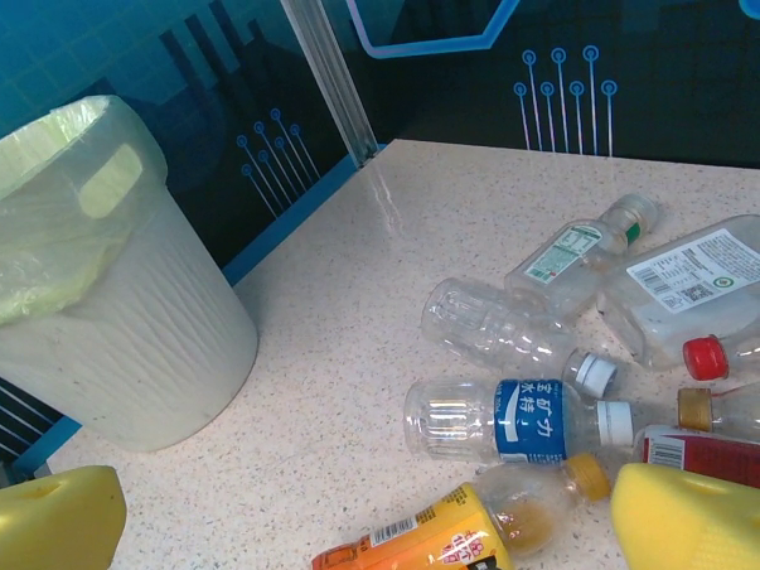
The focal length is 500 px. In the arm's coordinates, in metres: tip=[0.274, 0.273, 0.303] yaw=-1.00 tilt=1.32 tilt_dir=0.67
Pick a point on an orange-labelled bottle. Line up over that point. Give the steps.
Orange-labelled bottle: at (439, 552)
Spot straight below the gripper: below the image
Offset right in the image: about -0.039 m
Offset up in the image: about 0.078 m
Image right, in the arm's axes = (cos(yaw), sin(yaw)) = (cos(-1.00), sin(-1.00)) = (0.540, -0.841)
Image up, in the arm's axes = (-sin(yaw), cos(yaw)) = (0.841, 0.540)
Move = offset right * image right + offset up * image up = -0.039 * (0.540, -0.841) + 0.078 * (0.841, 0.540) = (0.045, 0.075) m
Goal = tip + move = (0.274, 0.273) + (0.045, 0.075) = (0.319, 0.348) m
Distance to move = sqrt(0.045^2 + 0.075^2) = 0.087 m
Lined up before moving (within 0.02 m)? 0.087 >= 0.02, so no
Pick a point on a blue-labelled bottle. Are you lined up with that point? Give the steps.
Blue-labelled bottle: at (521, 419)
Spot straight below the gripper: below the image
Offset right in the image: about 0.031 m
Offset up in the image: about 0.156 m
Image right, in the arm's axes = (cos(yaw), sin(yaw)) = (cos(-1.00), sin(-1.00)) = (0.540, -0.841)
Image up, in the arm's axes = (-sin(yaw), cos(yaw)) = (0.841, 0.540)
Move = offset right * image right + offset up * image up = 0.031 * (0.540, -0.841) + 0.156 * (0.841, 0.540) = (0.148, 0.058) m
Goal = tip + move = (0.274, 0.273) + (0.148, 0.058) = (0.422, 0.331) m
Distance to move = sqrt(0.148^2 + 0.058^2) = 0.159 m
Lined up (within 0.02 m)? 0.159 >= 0.02, so no
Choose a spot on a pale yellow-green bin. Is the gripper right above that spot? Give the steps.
Pale yellow-green bin: at (67, 215)
Spot straight below the gripper: below the image
Offset right in the image: about -0.244 m
Offset up in the image: about 0.273 m
Image right, in the arm's axes = (cos(yaw), sin(yaw)) = (cos(-1.00), sin(-1.00)) = (0.540, -0.841)
Image up, in the arm's axes = (-sin(yaw), cos(yaw)) = (0.841, 0.540)
Move = offset right * image right + offset up * image up = -0.244 * (0.540, -0.841) + 0.273 * (0.841, 0.540) = (0.098, 0.353) m
Goal = tip + move = (0.274, 0.273) + (0.098, 0.353) = (0.372, 0.626) m
Distance to move = sqrt(0.098^2 + 0.353^2) = 0.366 m
Lined up (within 0.02 m)? 0.366 >= 0.02, so no
